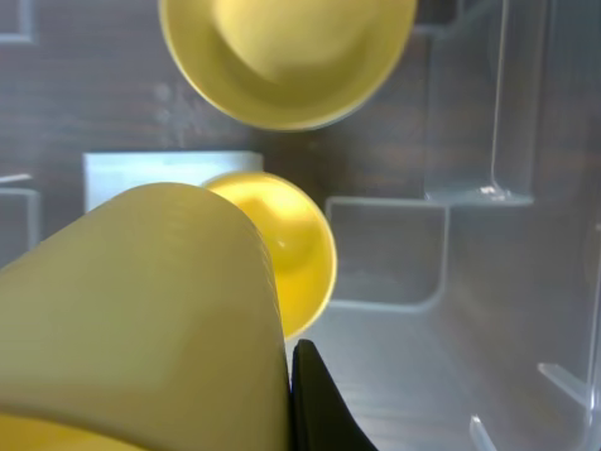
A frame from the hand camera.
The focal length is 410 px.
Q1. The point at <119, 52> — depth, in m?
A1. 0.26m

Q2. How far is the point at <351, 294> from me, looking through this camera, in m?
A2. 0.27m

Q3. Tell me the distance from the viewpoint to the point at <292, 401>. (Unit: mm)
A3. 71mm

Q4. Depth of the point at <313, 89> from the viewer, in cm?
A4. 24cm

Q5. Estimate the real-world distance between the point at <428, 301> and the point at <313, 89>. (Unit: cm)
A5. 15cm

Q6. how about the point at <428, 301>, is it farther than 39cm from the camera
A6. no

